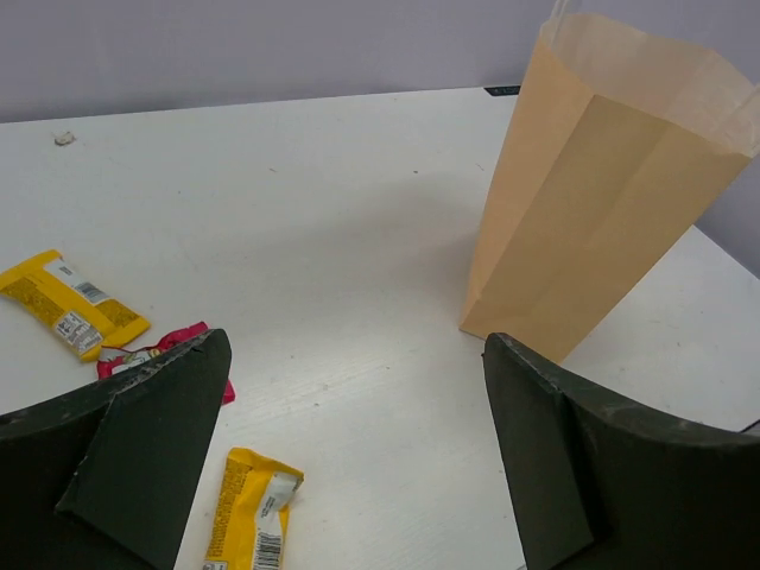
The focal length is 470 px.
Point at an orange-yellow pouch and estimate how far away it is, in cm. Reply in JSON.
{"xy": [77, 311], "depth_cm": 42.3}
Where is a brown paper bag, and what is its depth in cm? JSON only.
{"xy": [634, 124], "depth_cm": 31.8}
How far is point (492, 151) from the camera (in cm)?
75.9
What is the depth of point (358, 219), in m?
0.599
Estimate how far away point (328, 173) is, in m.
0.647
